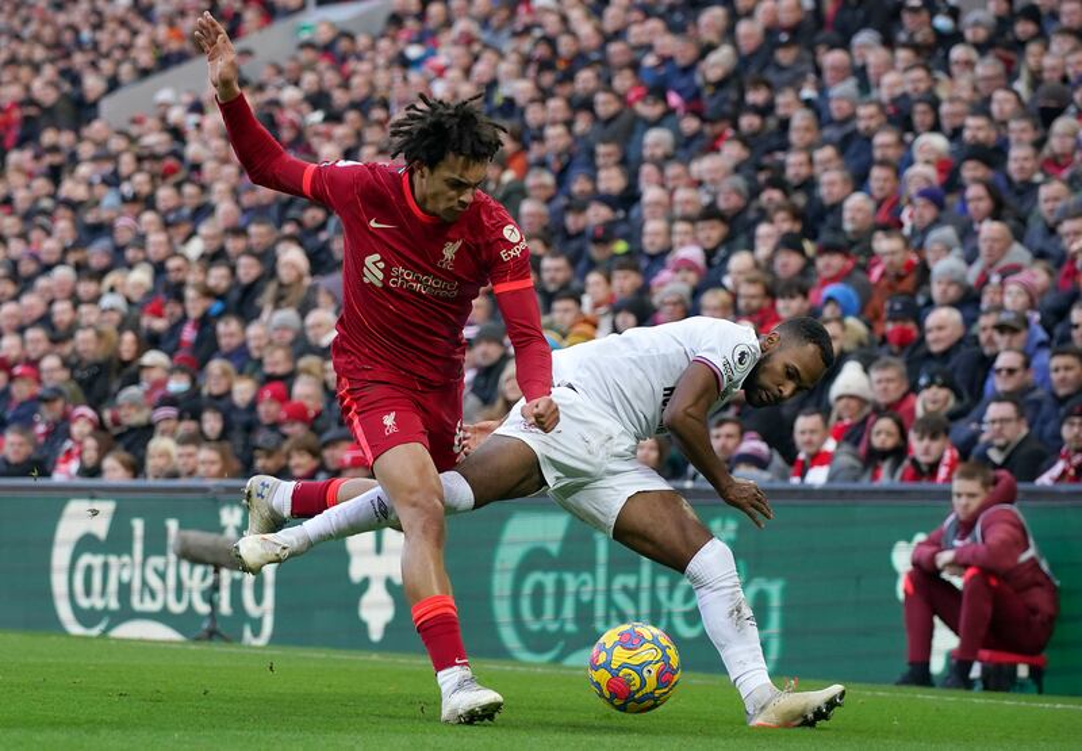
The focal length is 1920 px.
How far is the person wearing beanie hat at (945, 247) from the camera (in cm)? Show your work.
Endpoints: (923, 251), (959, 238)
Physical size ≈ 28.9 cm
Size in the image = √((959 − 923)² + (251 − 238)²) = 38 px
Distance = focal length × physical size / size in the image = 1920 × 28.9 / 38 = 1460.2 cm
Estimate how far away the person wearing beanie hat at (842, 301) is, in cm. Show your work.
Endpoints: (820, 299), (860, 299)
Physical size ≈ 29.9 cm
Size in the image = 860 − 820 = 40 px
Distance = focal length × physical size / size in the image = 1920 × 29.9 / 40 = 1435.2 cm
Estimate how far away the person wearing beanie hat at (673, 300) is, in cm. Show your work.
Endpoints: (672, 281), (672, 322)
Physical size ≈ 31.4 cm
Size in the image = 322 − 281 = 41 px
Distance = focal length × physical size / size in the image = 1920 × 31.4 / 41 = 1470.4 cm
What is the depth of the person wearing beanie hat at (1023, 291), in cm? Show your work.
Endpoints: (1025, 269), (1025, 313)
Physical size ≈ 30.4 cm
Size in the image = 313 − 269 = 44 px
Distance = focal length × physical size / size in the image = 1920 × 30.4 / 44 = 1326.5 cm
